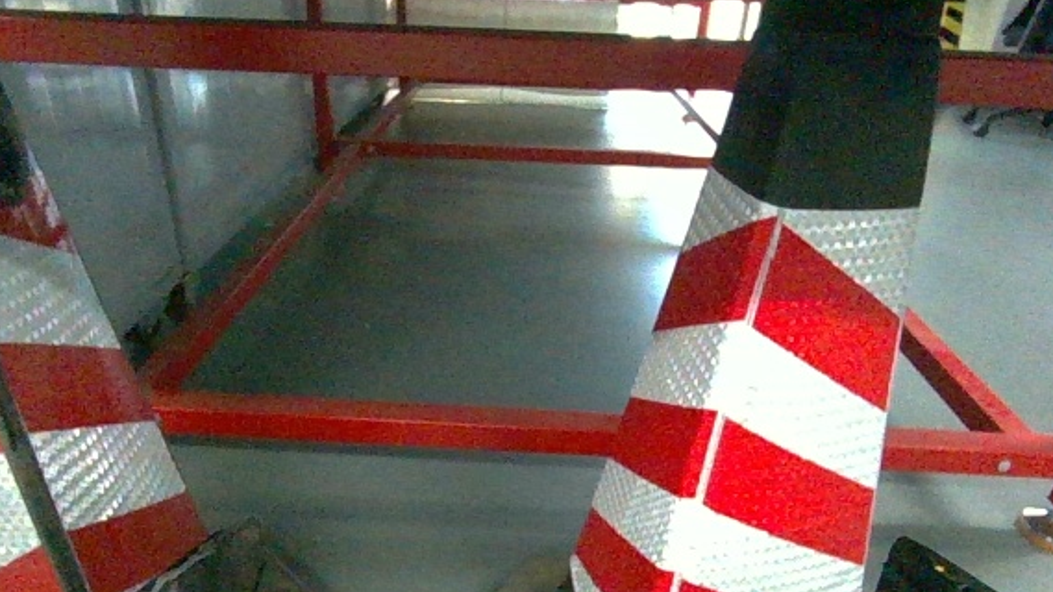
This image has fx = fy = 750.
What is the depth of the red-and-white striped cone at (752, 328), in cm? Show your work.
Real size ≈ 15.9 cm
Edges: (660, 314), (896, 350)
Size in the image = √((896 − 660)² + (350 − 314)²) = 239 px
Depth = focal length × real size / size in the image = 750 × 15.9 / 239 = 49.9 cm
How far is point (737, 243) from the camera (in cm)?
46.1
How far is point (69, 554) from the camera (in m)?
0.478
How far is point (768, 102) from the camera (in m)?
0.433
